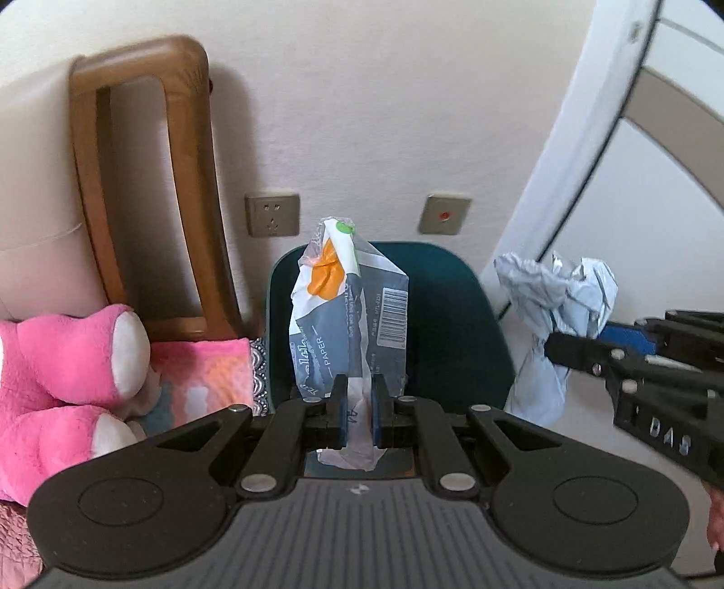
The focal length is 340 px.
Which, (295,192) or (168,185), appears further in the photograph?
(295,192)

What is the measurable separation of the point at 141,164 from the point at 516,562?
1.530ft

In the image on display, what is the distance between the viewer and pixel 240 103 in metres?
0.355

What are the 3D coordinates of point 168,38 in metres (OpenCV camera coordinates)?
(-0.191, -0.256, 0.219)

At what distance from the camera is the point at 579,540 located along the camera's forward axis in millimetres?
37

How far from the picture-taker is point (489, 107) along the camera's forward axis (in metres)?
0.417

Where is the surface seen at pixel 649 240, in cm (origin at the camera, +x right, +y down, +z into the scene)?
(39.8, -8.0, 33.8)

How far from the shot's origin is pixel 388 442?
0.089m

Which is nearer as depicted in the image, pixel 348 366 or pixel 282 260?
pixel 348 366

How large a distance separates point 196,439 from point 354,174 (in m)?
0.463

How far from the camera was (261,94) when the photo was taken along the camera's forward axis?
353 mm

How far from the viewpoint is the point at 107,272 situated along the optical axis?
0.387 metres

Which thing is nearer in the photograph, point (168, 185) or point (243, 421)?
point (243, 421)

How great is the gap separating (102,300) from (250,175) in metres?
0.294

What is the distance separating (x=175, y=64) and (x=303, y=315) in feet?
0.956

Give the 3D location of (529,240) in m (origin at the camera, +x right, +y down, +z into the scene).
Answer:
(0.327, -0.111, 0.599)

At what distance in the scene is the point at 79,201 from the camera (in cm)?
29.7

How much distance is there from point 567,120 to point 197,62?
0.530m

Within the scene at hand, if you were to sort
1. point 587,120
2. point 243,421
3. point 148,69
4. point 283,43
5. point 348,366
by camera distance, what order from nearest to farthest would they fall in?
1. point 243,421
2. point 348,366
3. point 148,69
4. point 283,43
5. point 587,120

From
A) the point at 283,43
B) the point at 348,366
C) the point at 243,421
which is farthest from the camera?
the point at 283,43

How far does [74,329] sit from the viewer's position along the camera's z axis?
34.1 cm

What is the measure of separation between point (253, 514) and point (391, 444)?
48 millimetres

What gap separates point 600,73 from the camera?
317 mm
